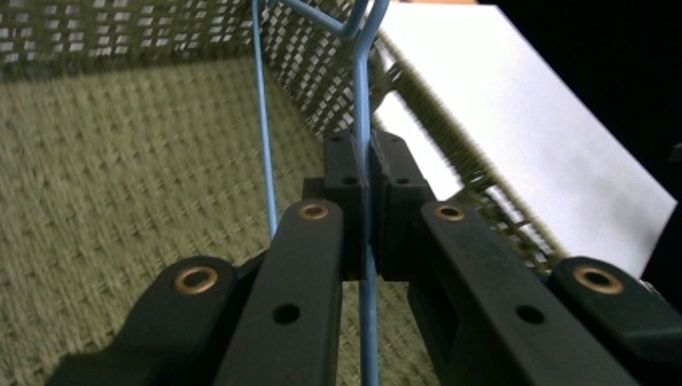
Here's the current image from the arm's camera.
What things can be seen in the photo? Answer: Woven basket, blue wire-like object, white flat surface, black gripper
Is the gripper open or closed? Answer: Closed on a thin blue rod
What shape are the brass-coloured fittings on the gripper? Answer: Round, like rings
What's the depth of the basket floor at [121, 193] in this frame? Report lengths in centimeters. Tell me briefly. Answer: 20.9 cm from the camera.
